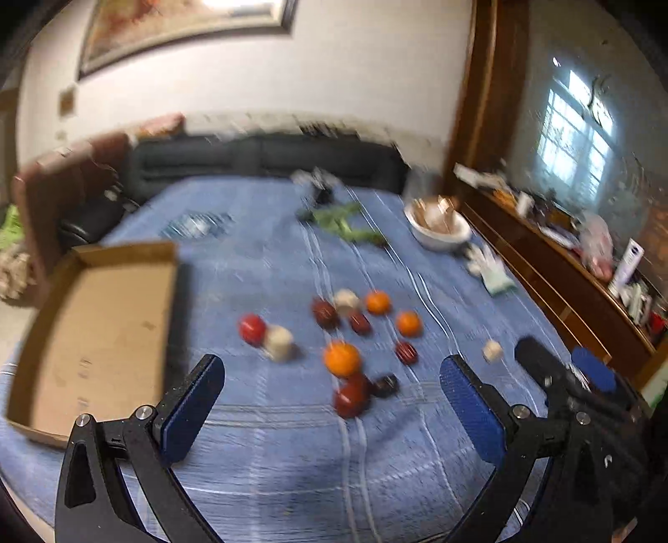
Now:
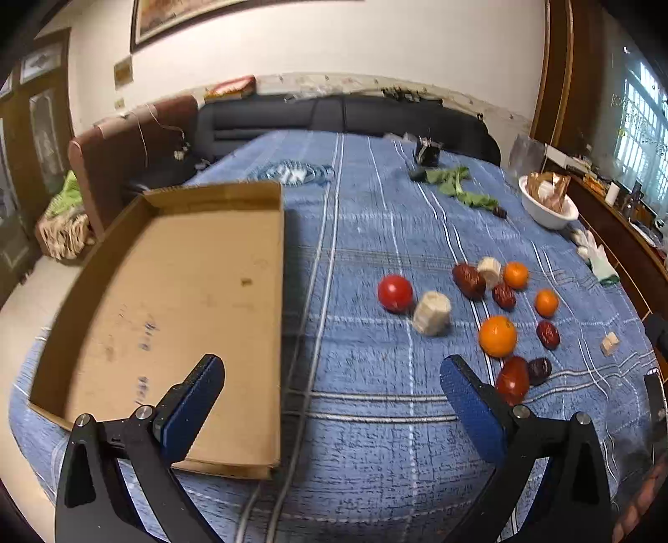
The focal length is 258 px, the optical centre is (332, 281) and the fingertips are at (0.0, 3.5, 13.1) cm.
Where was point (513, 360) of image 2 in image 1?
[355, 378]
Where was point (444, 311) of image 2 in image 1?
[284, 343]
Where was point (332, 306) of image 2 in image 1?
[208, 341]
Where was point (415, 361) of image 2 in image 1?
[266, 381]
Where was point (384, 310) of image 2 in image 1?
[246, 343]
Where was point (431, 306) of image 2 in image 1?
[273, 339]
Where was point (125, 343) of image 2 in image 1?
[68, 373]
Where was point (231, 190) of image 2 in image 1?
[140, 249]
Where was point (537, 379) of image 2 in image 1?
[383, 392]
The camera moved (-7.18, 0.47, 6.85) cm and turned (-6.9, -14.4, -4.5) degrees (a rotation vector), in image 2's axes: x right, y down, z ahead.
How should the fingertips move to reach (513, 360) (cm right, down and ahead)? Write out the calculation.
In image 1: (355, 378)
Lens distortion: too large to triangulate
Estimated depth ≈ 15.8 cm
Right of the camera ≈ 14.1 cm
Down from the camera ≈ 6.2 cm
From the fingertips = (right, down, depth) − fingertips = (14.1, 6.2, 15.8) − (0.0, 3.5, 13.1) = (14.1, 2.7, 2.7) cm
Between the fingers? no
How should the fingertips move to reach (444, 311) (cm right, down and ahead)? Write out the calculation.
In image 1: (284, 343)
Lens distortion: too large to triangulate
Estimated depth ≈ 18.0 cm
Right of the camera ≈ 8.4 cm
Down from the camera ≈ 2.3 cm
From the fingertips = (right, down, depth) − fingertips = (8.4, 2.3, 18.0) − (0.0, 3.5, 13.1) = (8.4, -1.2, 4.9) cm
Between the fingers? no
